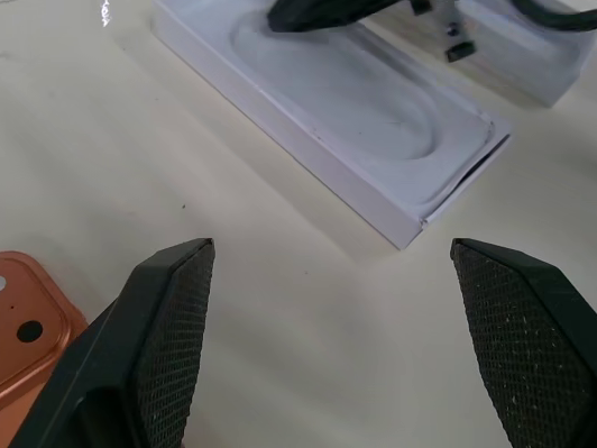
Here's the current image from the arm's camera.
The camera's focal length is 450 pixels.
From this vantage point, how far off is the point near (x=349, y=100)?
Close to 233 millimeters.

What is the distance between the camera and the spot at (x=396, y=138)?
Roughly 225 millimeters.

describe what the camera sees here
Two dark textured gripper fingers over a pale tabletop, with a white open box holding a recessed tray, part of another white box, some blurry black items at the top and an orange-brown object at the left edge.

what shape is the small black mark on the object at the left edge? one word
Round

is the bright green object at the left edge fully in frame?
It's orange-brown, not green, and it's cut off.

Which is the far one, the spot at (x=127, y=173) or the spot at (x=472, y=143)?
Looks like the spot at (x=472, y=143).

